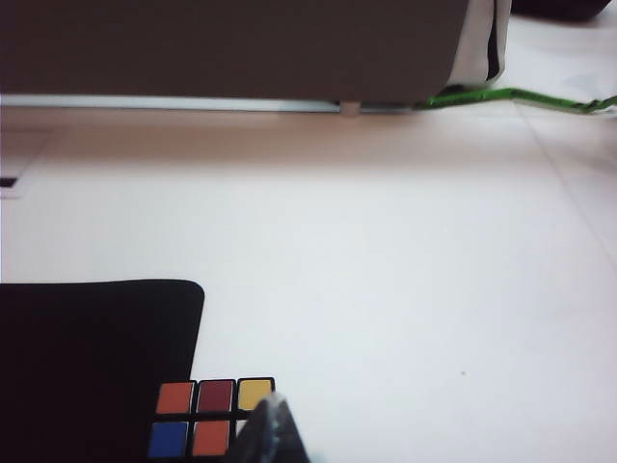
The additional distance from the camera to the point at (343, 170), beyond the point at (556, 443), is 17.4 centimetres.
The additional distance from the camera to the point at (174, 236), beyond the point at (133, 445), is 11.6 centimetres.
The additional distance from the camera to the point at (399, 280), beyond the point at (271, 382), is 11.8 centimetres.
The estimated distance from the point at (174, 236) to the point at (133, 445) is 16.5 centimetres.
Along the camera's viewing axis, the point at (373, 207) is 39.7 centimetres out.
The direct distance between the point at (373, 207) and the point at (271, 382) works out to 21.3 centimetres.
